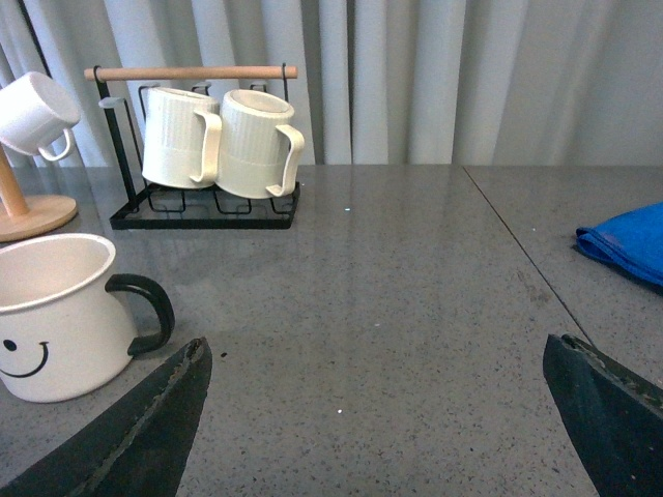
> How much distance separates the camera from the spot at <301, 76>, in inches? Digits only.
25.9
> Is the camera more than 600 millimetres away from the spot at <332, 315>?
no
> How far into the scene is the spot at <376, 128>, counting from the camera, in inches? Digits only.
27.6
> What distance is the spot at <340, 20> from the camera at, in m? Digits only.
0.614
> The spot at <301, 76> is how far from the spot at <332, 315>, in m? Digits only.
0.453
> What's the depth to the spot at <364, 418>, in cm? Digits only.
26.8
